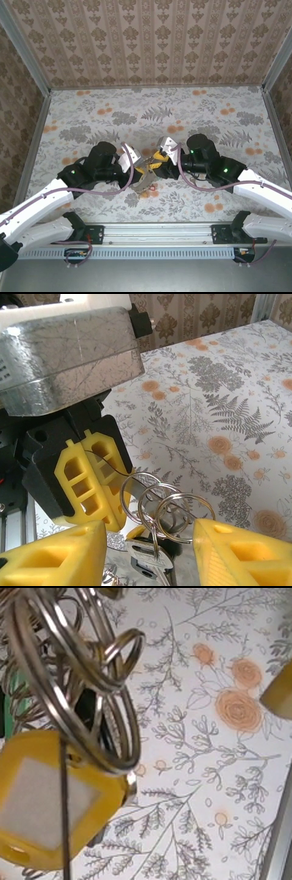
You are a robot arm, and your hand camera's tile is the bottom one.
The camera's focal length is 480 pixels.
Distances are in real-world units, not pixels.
Could you work out the distance between the spot at pixel [142, 729] and the spot at pixel [166, 862]?
Approximately 97 mm.
Find the depth of the spot at pixel [165, 674].
Roughly 384 mm.
does the spot at pixel [255, 746] sit further than 800 mm away from the lens
No.
Can you estimate how far the spot at pixel [255, 746] is from the spot at pixel [20, 876]?
Around 206 mm.
the depth at the spot at pixel [57, 878]?
About 275 mm from the camera.
How far into the scene is the spot at pixel [142, 729], counting from the camera?
350 mm or so.
Does the spot at pixel [269, 738] lie farther from the camera than the spot at pixel [20, 876]?
Yes.
